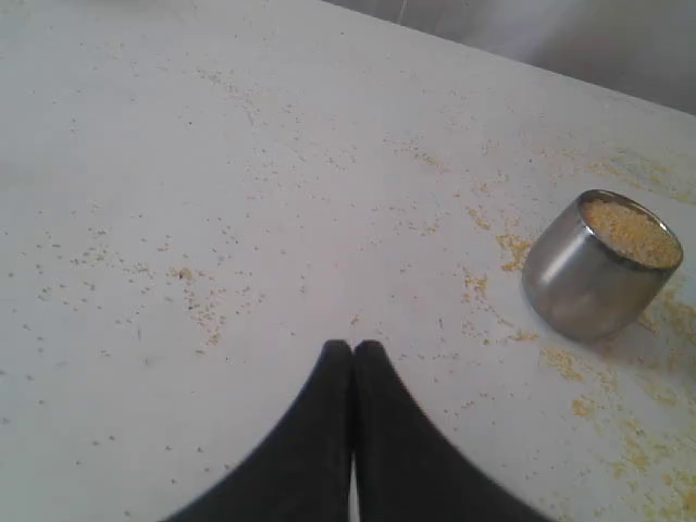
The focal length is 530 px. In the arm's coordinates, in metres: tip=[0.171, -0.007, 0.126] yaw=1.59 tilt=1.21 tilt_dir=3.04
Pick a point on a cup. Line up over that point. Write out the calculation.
Cup: pixel (600, 277)
Spot straight below the gripper: below the picture
Offset right in the picture ≈ 0.171 m
Offset up in the picture ≈ 0.144 m
Picture right, in the arm's axes = (cos(yaw), sin(yaw)) = (cos(1.59), sin(1.59)) = (-0.019, 1.000)
Picture up, in the arm's axes = (-sin(yaw), cos(yaw)) = (-1.000, -0.019)
Move = offset right × picture right + offset up × picture up = 0.171 × (-0.019, 1.000) + 0.144 × (-1.000, -0.019) = (-0.147, 0.168) m
Target = tip + move = (0.171, -0.007) + (-0.147, 0.168) = (0.024, 0.161) m
Length of the move = √((-0.147)² + 0.168²) = 0.223 m
Already lined up (within 0.02 m)? 0.223 ≥ 0.02, so no
